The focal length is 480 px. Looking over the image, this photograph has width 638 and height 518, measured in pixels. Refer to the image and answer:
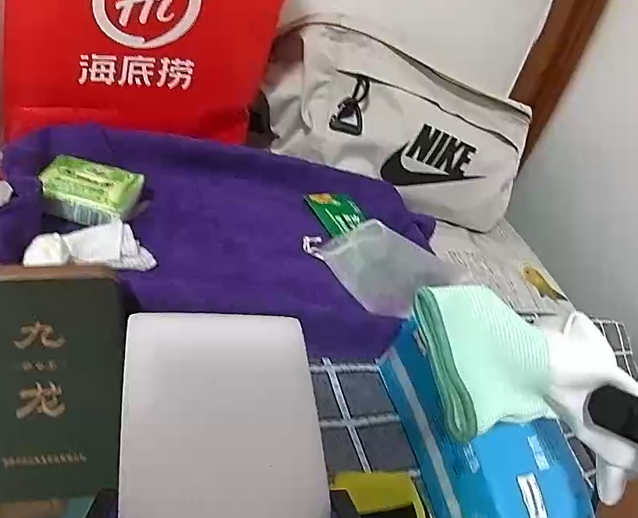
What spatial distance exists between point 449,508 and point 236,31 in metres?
0.391

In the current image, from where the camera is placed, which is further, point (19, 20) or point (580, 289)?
point (580, 289)

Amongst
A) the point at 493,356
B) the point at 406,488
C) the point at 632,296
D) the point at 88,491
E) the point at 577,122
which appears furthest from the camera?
the point at 577,122

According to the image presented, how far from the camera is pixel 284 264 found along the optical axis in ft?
1.213

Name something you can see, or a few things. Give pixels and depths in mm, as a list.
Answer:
- white foam block (221, 462): 102 mm

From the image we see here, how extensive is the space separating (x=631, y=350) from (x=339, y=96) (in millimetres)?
457

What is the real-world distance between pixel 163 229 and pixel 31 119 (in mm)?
169

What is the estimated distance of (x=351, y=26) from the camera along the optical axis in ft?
1.479

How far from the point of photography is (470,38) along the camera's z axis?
0.646 meters

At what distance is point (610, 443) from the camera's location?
182mm

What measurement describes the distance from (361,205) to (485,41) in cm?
40.8

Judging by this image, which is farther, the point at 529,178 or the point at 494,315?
the point at 529,178

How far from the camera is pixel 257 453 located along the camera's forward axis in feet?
0.350

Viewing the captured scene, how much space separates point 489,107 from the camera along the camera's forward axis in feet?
1.798

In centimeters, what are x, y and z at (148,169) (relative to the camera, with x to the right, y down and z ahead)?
(-14.4, -8.4, 40.2)

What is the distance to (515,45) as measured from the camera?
2.255ft

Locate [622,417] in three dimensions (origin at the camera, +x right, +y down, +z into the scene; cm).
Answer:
(13.7, 5.7, 17.4)

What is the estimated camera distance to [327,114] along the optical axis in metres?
0.468
